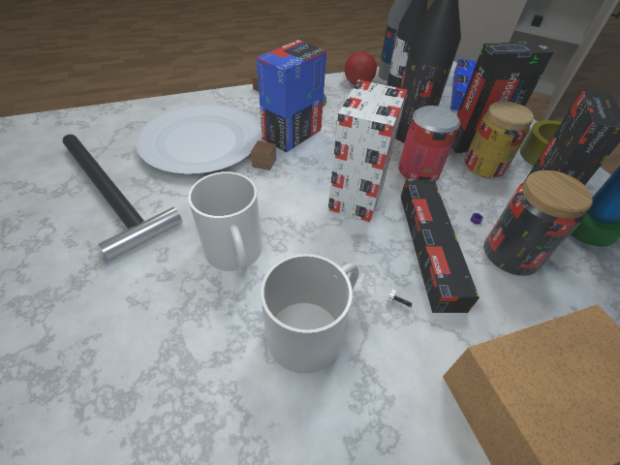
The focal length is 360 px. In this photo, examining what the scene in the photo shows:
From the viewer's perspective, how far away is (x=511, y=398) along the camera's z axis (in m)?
0.32

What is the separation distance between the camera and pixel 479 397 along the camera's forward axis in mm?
345

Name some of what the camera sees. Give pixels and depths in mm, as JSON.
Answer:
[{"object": "box", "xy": [291, 93], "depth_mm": 589}, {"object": "cube", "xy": [263, 155], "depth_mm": 609}, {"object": "jar", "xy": [498, 139], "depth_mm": 578}]

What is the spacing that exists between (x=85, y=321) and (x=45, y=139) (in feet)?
1.39

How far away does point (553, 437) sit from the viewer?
29.6 centimetres

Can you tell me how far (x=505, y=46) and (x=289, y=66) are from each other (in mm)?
343

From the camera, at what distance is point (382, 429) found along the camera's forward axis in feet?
1.20

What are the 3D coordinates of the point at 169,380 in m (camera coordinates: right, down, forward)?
(-0.153, 0.161, 0.391)

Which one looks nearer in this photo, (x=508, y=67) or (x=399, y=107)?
(x=399, y=107)

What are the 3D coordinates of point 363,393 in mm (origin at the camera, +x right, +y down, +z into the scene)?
(58, 175, 389)

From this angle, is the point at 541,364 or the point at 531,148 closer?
the point at 541,364

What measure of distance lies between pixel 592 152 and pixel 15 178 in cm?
85.6

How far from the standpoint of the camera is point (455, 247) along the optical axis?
1.578ft

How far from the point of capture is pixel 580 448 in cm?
29.2

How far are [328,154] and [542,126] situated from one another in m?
0.41

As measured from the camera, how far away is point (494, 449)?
339 millimetres

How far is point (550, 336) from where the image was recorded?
0.35 metres

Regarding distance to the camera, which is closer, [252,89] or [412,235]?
[412,235]
